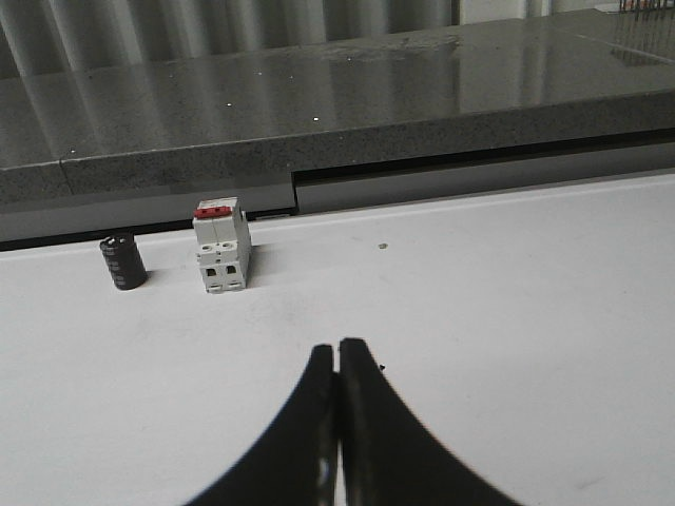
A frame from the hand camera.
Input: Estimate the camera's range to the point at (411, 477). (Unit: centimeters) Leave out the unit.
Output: 6.5
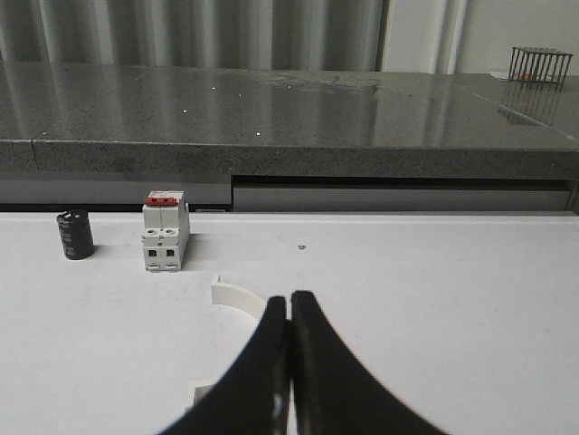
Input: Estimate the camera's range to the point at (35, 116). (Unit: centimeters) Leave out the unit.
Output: 61.9
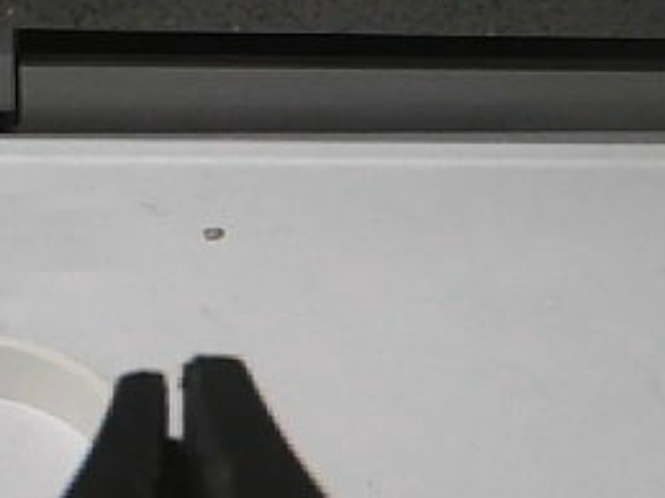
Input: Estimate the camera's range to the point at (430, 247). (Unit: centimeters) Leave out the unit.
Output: 52.1
